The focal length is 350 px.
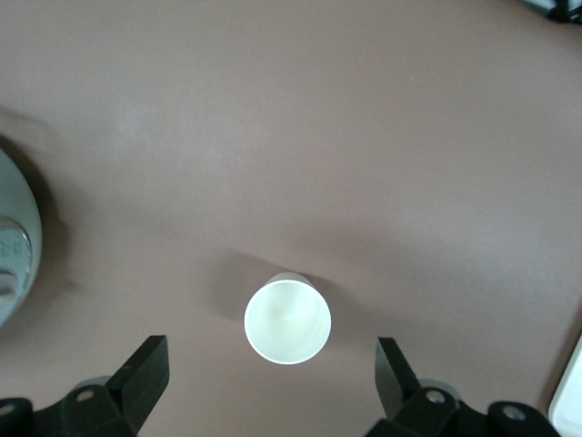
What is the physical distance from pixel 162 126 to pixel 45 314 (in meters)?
0.25

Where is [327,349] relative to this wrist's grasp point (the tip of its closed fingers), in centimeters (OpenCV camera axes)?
(4.9, 8.2, 23.6)

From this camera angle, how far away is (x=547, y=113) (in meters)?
0.38

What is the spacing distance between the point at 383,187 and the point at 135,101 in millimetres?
283

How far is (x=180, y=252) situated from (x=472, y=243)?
32.5 cm

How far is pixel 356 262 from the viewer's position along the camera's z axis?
1.288 ft

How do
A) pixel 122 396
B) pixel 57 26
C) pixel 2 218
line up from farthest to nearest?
pixel 57 26, pixel 2 218, pixel 122 396

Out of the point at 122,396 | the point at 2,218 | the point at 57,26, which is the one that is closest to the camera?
the point at 122,396

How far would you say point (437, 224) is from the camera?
1.279ft

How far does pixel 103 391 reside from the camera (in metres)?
0.11

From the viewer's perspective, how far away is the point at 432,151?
1.257ft

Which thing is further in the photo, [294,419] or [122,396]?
[294,419]

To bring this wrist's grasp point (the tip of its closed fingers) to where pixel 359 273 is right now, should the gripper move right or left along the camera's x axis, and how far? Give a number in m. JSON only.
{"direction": "right", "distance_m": 0.084}

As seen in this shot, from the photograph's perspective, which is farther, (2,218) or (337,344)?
(337,344)

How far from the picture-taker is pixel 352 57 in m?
0.37

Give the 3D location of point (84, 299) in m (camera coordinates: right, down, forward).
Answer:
(-0.236, 0.086, 0.393)

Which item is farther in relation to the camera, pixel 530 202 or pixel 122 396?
pixel 530 202

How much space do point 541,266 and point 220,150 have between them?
0.38 m

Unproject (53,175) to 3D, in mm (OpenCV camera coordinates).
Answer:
(-263, -51, 381)

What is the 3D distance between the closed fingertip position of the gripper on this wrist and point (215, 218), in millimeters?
245

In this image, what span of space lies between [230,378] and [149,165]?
25.6cm

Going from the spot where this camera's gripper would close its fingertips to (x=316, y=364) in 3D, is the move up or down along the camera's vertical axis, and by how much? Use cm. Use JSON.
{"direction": "down", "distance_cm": 10.0}

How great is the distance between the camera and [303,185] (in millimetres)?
385

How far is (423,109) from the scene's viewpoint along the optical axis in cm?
37.9

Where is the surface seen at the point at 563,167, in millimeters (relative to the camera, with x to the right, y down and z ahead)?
(298, -61, 386)

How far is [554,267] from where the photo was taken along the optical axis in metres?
0.40

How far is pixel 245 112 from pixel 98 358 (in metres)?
0.32
